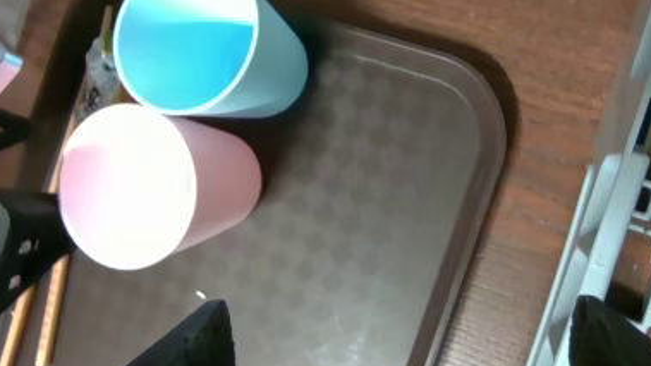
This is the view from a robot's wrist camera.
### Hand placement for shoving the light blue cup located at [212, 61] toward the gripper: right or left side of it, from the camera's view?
Left.

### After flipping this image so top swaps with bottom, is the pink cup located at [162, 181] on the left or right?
Left.

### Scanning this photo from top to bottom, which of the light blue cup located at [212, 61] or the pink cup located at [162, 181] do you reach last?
The pink cup.

